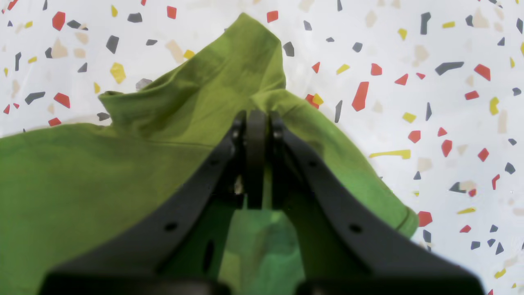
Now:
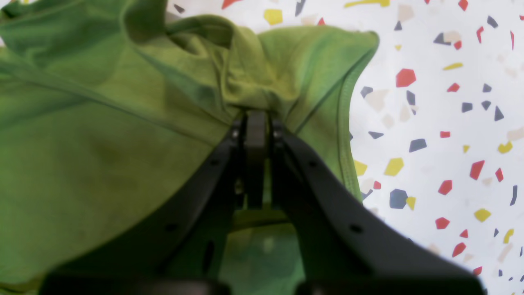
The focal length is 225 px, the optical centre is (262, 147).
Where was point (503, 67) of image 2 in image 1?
[514, 212]
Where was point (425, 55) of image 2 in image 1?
[442, 200]
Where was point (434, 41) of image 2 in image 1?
[452, 188]
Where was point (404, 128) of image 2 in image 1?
hidden
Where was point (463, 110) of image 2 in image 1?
[474, 247]
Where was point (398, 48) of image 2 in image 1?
[418, 193]
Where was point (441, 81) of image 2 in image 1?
[456, 222]
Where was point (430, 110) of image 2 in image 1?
[444, 246]
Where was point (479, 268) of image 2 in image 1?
out of view
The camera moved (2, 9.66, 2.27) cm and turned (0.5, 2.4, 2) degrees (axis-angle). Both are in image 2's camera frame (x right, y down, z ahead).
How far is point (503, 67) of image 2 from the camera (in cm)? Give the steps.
In image 1: (514, 212)
Lens distortion: too large to triangulate
Depth by eye ≈ 14.8 cm
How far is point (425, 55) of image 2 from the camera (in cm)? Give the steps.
In image 1: (442, 200)
Lens distortion: small
Without the rotation = (442, 200) rotated by (-0.5, -2.4, -2) degrees = (429, 194)
Shift in y = 194 - 55 = 139 px
Pixels from centre = 194 - 147 = 47 px
Depth = (focal length · move down - pixels from centre · move ahead) / shift = (225 · 9.66 - 47 · 2.27) / 139 = (2173.5 - 106.69) / 139 = 2066.81 / 139 = 14.9 cm
